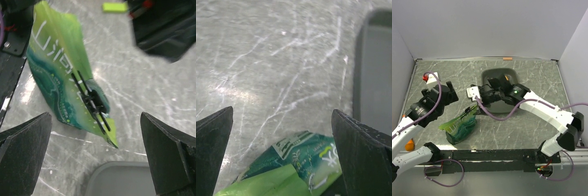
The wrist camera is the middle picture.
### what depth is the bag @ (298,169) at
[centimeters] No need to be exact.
26 centimeters.

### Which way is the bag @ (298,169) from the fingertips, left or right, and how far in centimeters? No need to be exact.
Right 2 centimeters.

